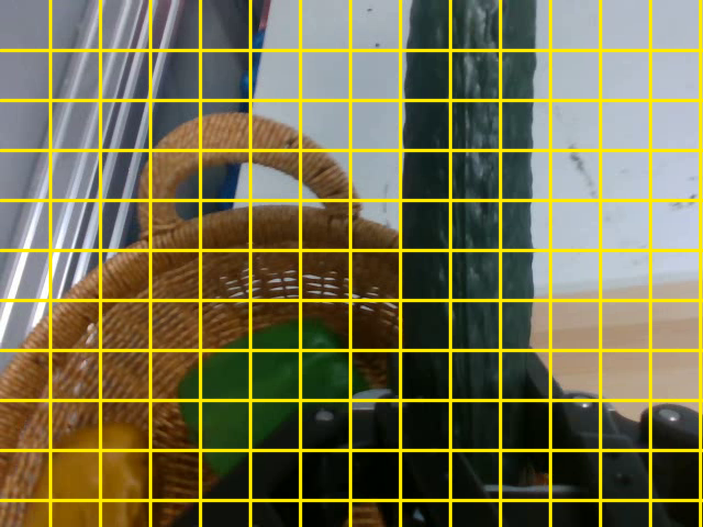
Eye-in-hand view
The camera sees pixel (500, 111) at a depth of 14.3 cm.
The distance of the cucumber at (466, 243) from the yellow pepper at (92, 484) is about 23.2 cm.
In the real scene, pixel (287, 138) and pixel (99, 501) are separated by 17.9 cm, point to point.
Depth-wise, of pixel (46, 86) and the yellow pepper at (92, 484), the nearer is the yellow pepper at (92, 484).
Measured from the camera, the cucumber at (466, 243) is 14.4 cm away.
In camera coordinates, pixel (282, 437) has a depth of 12.4 cm.
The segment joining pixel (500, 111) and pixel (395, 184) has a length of 27.0 cm.
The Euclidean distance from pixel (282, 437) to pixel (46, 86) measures 44.7 cm.
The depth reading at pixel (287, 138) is 28.2 cm.
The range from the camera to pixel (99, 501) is 29.5 cm.
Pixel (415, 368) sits 15.2 cm from the camera.
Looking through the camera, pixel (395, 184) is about 41.3 cm away.
